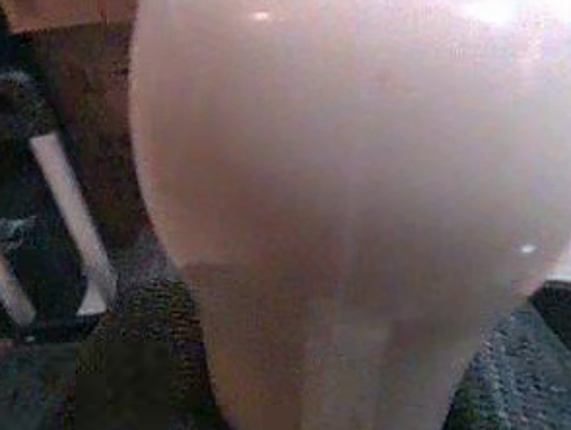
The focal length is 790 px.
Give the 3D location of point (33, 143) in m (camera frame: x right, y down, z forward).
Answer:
(-0.240, -0.069, 0.739)

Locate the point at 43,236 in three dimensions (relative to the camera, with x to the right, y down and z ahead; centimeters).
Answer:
(-28.6, 2.5, 92.0)

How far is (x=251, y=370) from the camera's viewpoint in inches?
2.33

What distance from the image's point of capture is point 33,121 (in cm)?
72.5

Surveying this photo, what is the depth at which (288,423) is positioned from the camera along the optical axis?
0.201 ft

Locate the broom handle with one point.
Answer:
(379, 88)

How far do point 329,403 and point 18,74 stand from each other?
696mm

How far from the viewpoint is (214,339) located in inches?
2.37

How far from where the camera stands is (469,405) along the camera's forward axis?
6.5 centimetres

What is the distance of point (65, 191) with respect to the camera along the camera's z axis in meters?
0.779

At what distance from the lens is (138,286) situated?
0.230 feet

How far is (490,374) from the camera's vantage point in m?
0.066
